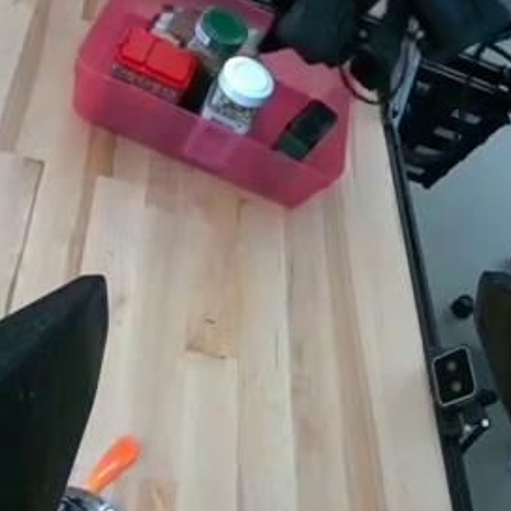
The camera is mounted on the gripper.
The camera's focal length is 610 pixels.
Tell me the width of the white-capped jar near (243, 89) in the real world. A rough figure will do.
Approximately 0.04 m.
